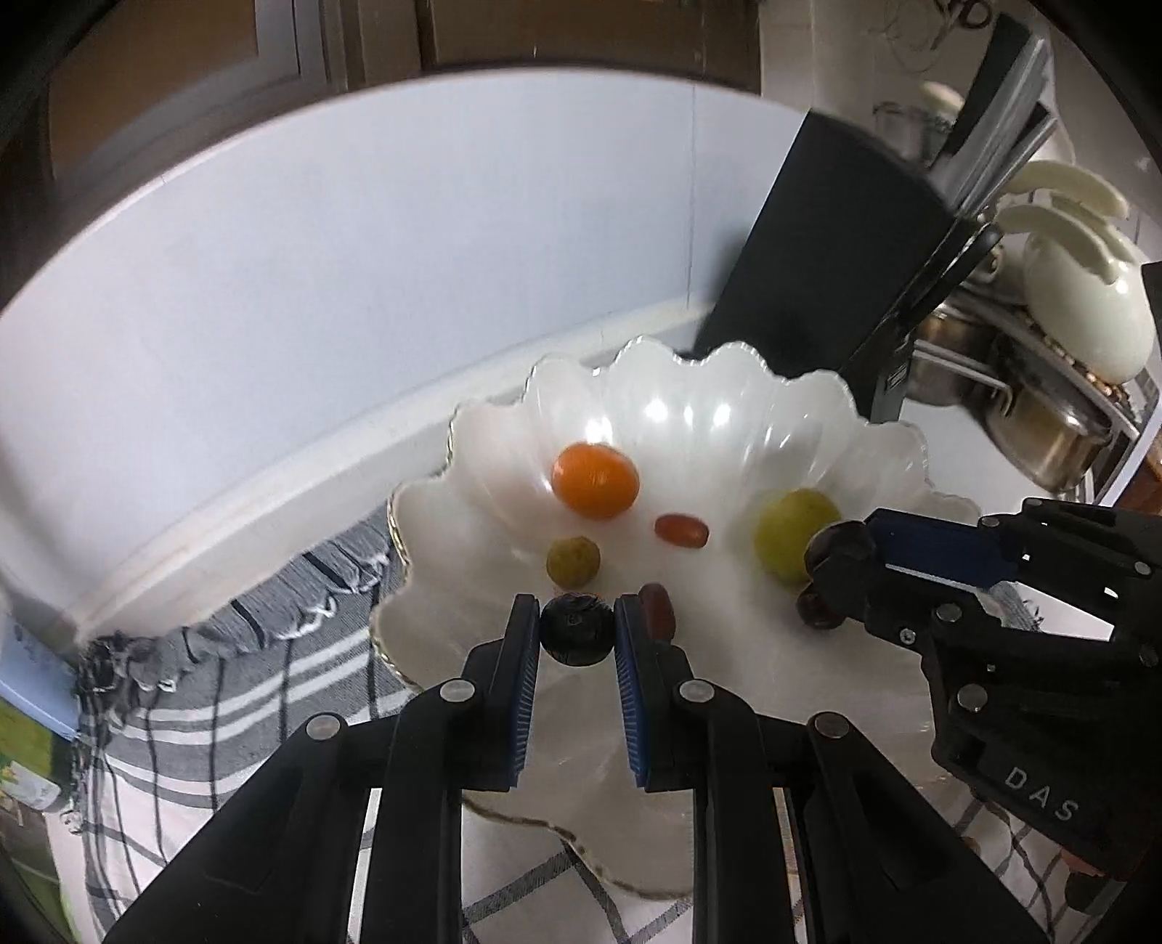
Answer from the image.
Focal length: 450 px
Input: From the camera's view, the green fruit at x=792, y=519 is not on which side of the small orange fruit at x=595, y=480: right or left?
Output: left
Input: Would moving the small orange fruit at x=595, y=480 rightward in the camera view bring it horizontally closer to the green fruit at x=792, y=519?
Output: yes
